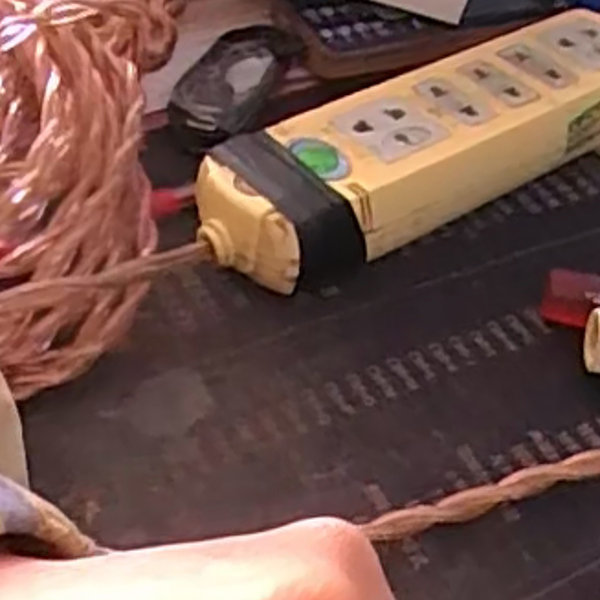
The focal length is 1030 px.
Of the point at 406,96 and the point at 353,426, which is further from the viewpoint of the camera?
the point at 406,96

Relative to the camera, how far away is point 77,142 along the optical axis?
0.34 meters

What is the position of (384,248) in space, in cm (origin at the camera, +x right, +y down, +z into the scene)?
(3.0, -1.8, 36.1)

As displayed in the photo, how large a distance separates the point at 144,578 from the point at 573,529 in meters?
0.15

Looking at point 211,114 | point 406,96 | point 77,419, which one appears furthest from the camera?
point 211,114

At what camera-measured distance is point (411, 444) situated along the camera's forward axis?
0.31m

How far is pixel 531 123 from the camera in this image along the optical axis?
0.38 meters

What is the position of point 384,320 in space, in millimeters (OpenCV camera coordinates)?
(28, 7, 345)

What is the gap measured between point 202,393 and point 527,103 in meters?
0.17

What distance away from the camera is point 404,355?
13.13 inches

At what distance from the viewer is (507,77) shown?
40.1 cm

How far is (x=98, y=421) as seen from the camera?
0.31 m

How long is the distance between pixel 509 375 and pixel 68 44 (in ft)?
0.62

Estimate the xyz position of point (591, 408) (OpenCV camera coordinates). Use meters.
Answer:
(0.091, 0.034, 0.317)

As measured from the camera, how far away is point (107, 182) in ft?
1.12

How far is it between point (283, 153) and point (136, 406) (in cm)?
10.2

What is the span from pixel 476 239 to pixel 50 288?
0.16 meters

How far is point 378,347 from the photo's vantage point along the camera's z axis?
1.100 ft

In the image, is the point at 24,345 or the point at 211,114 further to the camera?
the point at 211,114

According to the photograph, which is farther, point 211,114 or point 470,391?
point 211,114

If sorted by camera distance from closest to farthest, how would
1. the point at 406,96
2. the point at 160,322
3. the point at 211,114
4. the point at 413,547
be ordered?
1. the point at 413,547
2. the point at 160,322
3. the point at 406,96
4. the point at 211,114

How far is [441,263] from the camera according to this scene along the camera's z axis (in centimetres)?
37.1

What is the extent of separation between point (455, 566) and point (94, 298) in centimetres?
13.6
